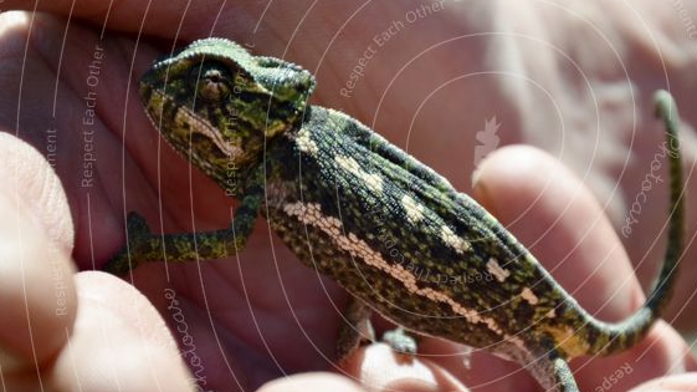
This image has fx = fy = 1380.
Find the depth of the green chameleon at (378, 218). roughly 21.1cm
